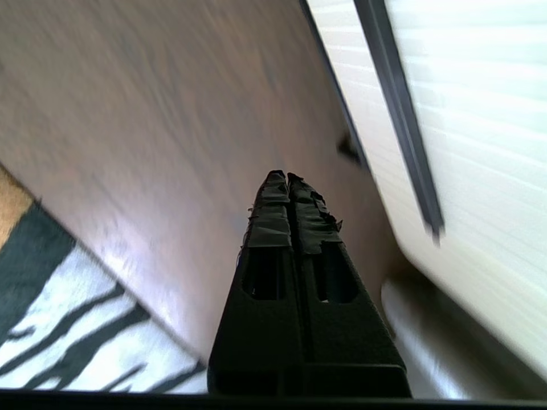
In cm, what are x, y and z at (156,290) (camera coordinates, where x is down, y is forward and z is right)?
(15.6, 65.4, -21.4)

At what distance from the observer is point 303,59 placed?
0.56 metres

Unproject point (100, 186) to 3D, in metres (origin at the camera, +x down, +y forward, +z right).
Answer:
(-0.029, 0.549, -0.267)

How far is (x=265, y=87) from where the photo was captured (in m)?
0.56

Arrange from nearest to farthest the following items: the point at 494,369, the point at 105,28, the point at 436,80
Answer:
1. the point at 436,80
2. the point at 105,28
3. the point at 494,369

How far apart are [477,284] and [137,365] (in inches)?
24.26

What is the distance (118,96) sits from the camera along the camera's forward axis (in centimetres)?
50.4

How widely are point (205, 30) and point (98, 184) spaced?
27.7 cm

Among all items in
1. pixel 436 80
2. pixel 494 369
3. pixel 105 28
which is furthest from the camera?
pixel 494 369

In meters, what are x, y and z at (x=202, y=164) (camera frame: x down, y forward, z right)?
(-0.065, 0.587, -0.116)

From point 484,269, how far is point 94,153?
511mm

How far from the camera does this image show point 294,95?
58.1 cm

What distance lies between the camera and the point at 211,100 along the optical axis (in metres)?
0.55

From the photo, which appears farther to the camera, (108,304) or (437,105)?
(108,304)

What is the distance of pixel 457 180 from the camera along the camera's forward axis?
0.992 ft

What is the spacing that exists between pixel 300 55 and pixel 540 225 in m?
0.42

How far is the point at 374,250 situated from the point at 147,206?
1.524 ft

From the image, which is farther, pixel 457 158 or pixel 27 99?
pixel 27 99

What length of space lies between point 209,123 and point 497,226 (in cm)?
41.0

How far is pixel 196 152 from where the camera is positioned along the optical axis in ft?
1.89

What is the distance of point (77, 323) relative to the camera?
24.39 inches

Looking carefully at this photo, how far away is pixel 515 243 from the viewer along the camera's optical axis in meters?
0.27

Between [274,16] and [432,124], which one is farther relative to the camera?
[274,16]
